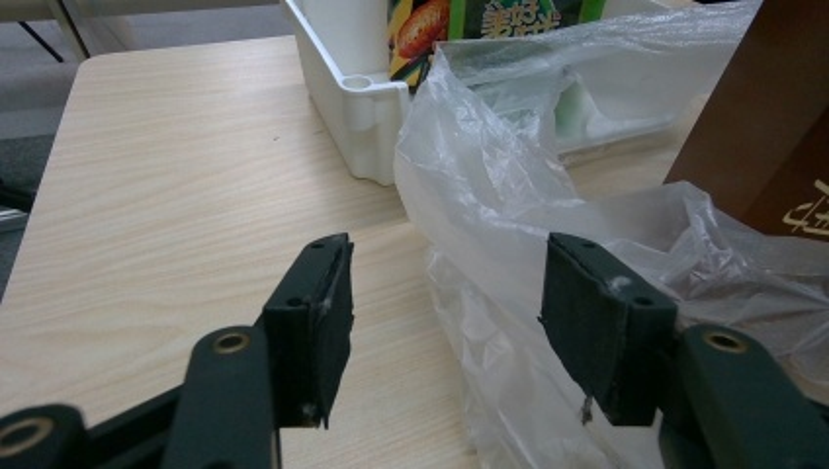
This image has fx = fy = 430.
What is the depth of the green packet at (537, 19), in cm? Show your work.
Physical size ≈ 10.7 cm
Endpoints: (450, 19), (593, 19)
Size in the image = 593 - 450 = 143 px
Depth = focal length × physical size / size in the image = 430 × 10.7 / 143 = 32.2 cm
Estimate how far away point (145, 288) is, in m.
0.224
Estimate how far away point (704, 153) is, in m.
0.141
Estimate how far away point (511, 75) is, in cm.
19.9
